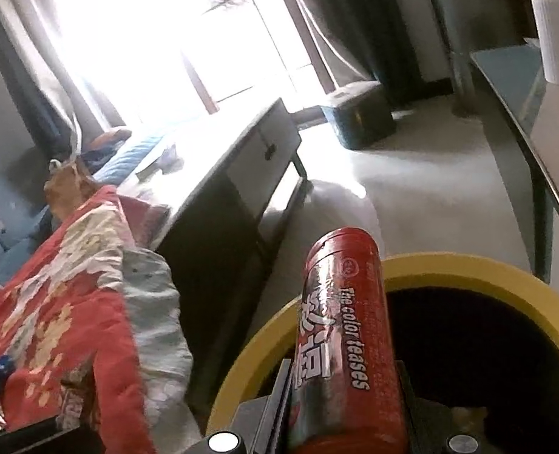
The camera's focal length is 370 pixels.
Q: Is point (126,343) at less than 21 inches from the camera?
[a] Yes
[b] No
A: a
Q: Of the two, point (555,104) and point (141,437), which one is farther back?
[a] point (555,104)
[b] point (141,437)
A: a
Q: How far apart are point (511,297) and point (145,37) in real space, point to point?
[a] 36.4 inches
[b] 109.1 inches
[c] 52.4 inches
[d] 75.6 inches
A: b
